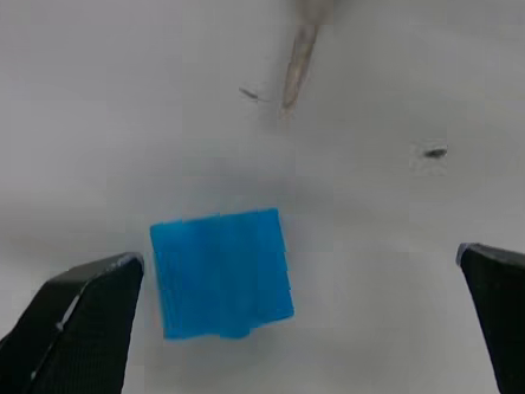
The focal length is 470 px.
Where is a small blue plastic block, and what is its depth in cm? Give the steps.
Position in the image: (222, 263)
Opposite edges: (214, 217), (231, 337)
Size in the image = √((231 − 214)² + (337 − 217)²) = 121 px
Real size ≈ 2.9 cm
Distance = focal length × real size ÷ size in the image = 470 × 2.9 ÷ 121 = 11.3 cm
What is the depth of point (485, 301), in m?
0.091
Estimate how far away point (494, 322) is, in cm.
8.8
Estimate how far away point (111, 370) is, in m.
0.084
